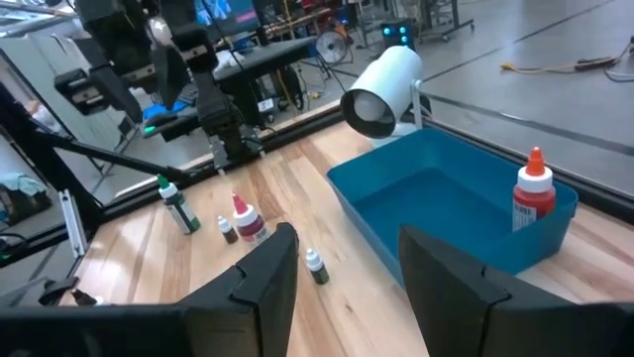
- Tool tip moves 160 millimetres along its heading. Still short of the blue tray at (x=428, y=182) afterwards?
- yes
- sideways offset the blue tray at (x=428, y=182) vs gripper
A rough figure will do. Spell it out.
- one hundred sixty-one millimetres right
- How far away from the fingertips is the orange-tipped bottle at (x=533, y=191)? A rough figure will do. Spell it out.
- two hundred seventy-six millimetres
